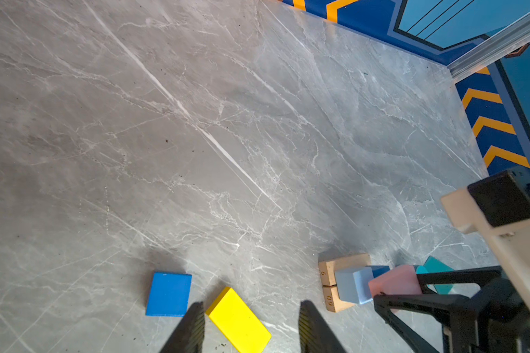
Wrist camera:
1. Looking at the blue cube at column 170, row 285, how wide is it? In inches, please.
That'd be about 1.2 in.
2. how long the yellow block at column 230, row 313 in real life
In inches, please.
2.5 in end to end.
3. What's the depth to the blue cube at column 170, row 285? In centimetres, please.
Estimated at 18.4 cm.
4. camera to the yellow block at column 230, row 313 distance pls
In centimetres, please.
The yellow block at column 230, row 313 sits about 21.1 cm away.
